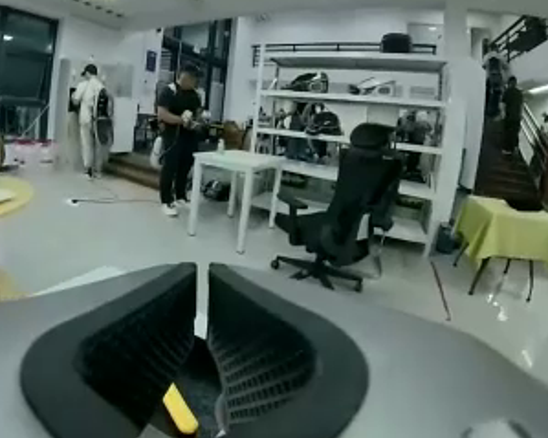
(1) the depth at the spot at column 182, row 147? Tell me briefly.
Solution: The spot at column 182, row 147 lies at roughly 270.4 cm from the camera.
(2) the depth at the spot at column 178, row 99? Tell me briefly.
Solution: The spot at column 178, row 99 lies at roughly 241.2 cm from the camera.
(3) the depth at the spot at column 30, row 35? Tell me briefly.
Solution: The spot at column 30, row 35 lies at roughly 261.1 cm from the camera.
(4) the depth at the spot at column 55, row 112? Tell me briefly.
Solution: The spot at column 55, row 112 lies at roughly 330.5 cm from the camera.
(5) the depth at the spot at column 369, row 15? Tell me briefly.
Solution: The spot at column 369, row 15 lies at roughly 605.2 cm from the camera.
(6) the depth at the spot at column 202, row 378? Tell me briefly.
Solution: The spot at column 202, row 378 lies at roughly 34.7 cm from the camera.
